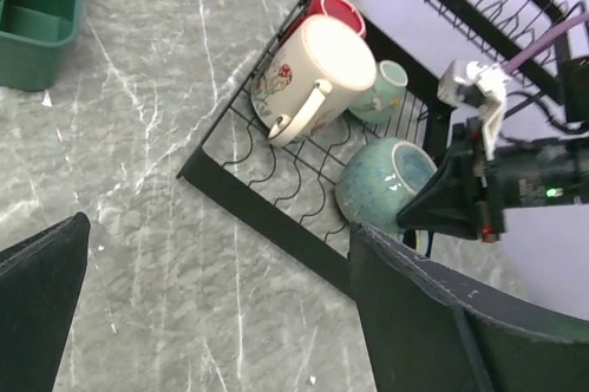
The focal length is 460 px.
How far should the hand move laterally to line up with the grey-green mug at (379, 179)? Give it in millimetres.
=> right 155mm
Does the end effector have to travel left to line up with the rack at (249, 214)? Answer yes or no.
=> no
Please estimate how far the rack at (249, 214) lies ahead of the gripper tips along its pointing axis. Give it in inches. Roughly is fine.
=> 7in
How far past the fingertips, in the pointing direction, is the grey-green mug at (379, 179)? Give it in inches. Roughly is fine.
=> 9in
